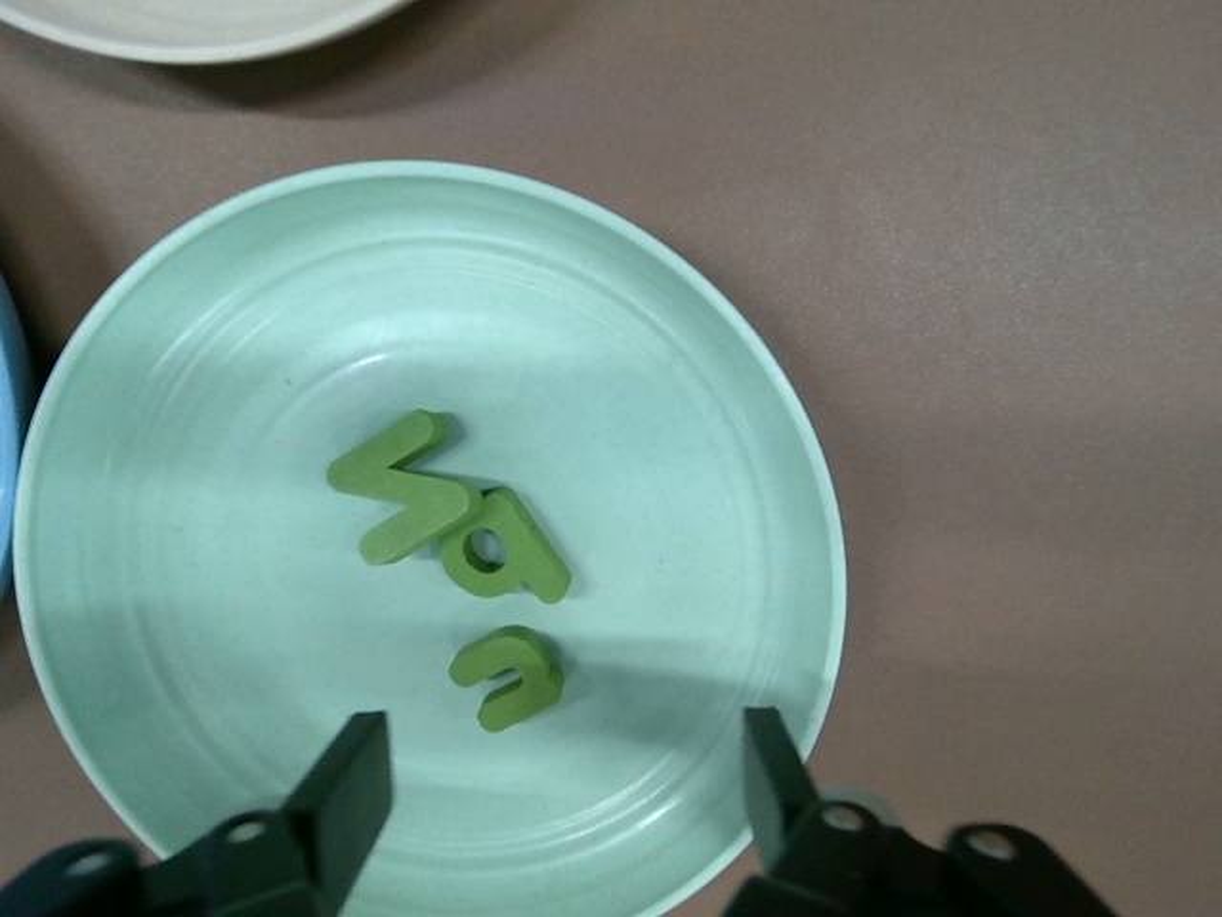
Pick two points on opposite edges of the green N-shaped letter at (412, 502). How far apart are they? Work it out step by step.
True size ≈ 2.8 cm
Opposite edges: (374, 438), (433, 537)
Size in the image = √((433 − 374)² + (537 − 438)²) = 115 px
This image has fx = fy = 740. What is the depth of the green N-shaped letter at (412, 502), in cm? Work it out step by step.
Depth = focal length × true size ÷ size in the image = 740 × 2.8 ÷ 115 = 18.0 cm
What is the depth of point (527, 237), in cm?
16.9
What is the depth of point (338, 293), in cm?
18.0
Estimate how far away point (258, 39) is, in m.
0.16
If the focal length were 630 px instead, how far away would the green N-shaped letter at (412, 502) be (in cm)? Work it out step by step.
Depth = focal length × true size ÷ size in the image = 630 × 2.8 ÷ 115 = 15.3 cm
